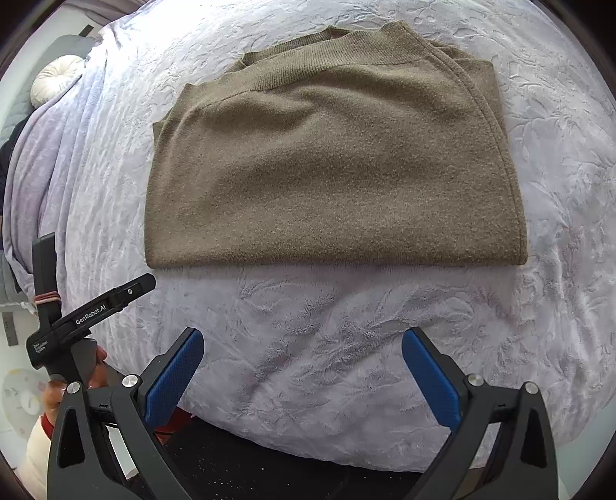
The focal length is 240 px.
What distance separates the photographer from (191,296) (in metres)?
0.24

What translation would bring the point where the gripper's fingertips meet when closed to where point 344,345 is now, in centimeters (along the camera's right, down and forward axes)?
(3.2, 2.9, 5.0)

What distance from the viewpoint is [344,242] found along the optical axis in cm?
16.4

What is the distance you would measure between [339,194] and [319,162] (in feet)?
0.10

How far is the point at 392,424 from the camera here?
171 millimetres

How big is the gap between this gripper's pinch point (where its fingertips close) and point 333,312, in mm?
56

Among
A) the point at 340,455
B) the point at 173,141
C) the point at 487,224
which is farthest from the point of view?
the point at 173,141

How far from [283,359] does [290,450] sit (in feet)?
0.41

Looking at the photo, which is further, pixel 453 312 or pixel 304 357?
pixel 304 357

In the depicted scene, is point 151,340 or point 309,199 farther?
point 151,340

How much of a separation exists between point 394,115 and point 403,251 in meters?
0.11

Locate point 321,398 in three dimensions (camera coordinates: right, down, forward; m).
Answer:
(0.017, 0.123, 0.190)

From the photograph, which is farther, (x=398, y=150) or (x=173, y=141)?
(x=173, y=141)

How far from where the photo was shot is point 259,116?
0.19 m

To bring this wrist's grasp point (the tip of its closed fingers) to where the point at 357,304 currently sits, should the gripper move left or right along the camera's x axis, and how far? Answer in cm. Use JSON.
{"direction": "right", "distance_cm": 3.9}

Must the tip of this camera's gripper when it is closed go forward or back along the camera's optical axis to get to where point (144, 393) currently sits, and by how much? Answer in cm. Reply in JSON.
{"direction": "back", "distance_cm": 6.7}

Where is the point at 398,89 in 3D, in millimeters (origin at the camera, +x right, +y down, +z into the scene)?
(78, -142, 146)

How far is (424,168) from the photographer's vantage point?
0.14 metres

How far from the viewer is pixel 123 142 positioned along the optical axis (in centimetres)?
32.2

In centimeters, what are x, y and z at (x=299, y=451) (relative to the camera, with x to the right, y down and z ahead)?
(-0.3, 20.9, 20.3)

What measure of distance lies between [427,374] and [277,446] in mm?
221

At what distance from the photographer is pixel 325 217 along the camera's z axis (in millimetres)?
172

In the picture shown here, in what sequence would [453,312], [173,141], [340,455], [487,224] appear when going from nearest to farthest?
[487,224] → [453,312] → [340,455] → [173,141]

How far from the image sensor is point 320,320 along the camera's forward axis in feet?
0.61

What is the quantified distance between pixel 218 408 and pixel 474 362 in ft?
0.92

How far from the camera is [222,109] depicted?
0.20m
